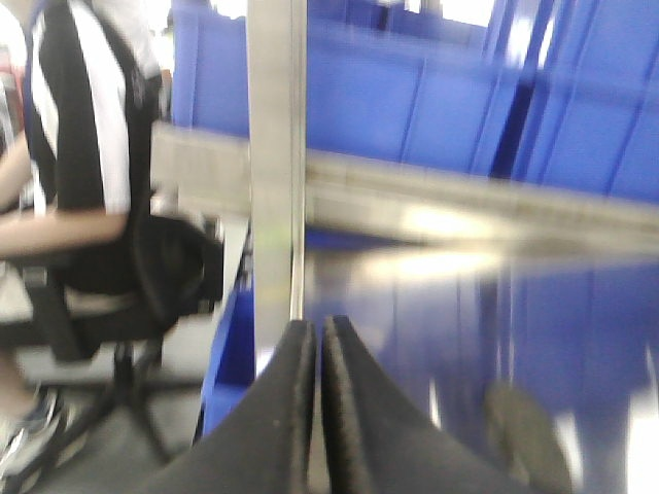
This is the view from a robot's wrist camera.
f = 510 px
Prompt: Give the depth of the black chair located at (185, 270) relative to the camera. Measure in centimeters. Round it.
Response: Looks like 113 cm.

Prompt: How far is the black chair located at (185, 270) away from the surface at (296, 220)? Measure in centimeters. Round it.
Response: I'd say 58 cm.

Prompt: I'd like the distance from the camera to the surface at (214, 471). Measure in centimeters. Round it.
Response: 6 cm from the camera.

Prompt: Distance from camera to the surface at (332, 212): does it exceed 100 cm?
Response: no

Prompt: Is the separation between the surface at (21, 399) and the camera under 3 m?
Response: yes

